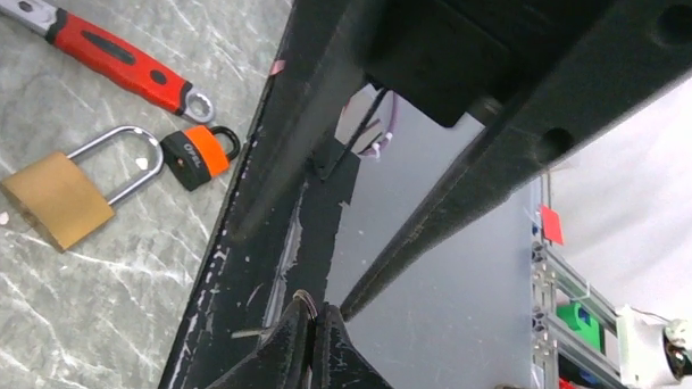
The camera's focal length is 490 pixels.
is the brass padlock located at <49, 190> down or up from the red-handled adjustable wrench located at <113, 58> in the frame
A. down B. up
Answer: A
Is the brass padlock located at <49, 190> more than 3.6 inches wide?
A. No B. Yes
Answer: A
If we moved the brass padlock located at <49, 190> instead of the camera, which way sideways would it need to go to be horizontally centred in the photo?
A. left B. right
Answer: B
